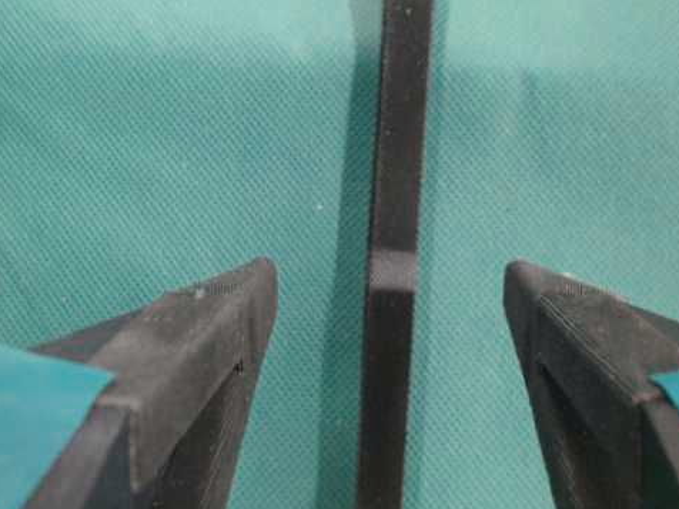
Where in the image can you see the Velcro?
(400, 191)

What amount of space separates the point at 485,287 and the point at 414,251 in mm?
18

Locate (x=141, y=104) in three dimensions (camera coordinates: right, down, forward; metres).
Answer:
(-0.044, -0.033, 0.206)

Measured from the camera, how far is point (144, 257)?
0.202 meters

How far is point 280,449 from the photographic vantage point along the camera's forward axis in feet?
0.646

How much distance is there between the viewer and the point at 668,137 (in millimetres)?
207

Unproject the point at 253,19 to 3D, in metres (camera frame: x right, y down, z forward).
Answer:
(-0.019, -0.053, 0.206)

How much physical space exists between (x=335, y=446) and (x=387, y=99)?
0.246 feet

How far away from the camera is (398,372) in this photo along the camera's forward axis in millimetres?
193

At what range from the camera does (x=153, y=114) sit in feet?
0.674

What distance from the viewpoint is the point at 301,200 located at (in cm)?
20.1

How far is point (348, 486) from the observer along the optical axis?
196mm

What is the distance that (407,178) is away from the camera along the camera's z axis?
196 mm

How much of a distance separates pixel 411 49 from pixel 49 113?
8.2 centimetres

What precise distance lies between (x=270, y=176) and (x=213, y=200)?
1.4cm
